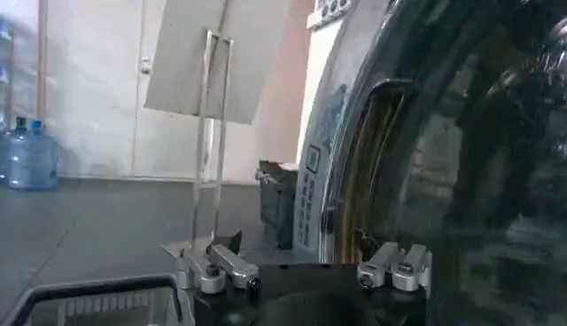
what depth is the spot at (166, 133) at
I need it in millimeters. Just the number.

2981

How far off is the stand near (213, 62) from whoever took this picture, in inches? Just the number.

53.4

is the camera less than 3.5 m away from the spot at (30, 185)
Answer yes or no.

yes

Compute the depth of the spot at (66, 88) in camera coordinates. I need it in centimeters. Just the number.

261.2

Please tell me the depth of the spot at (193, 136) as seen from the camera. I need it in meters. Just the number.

3.089

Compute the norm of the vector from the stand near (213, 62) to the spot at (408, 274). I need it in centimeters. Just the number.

138.8

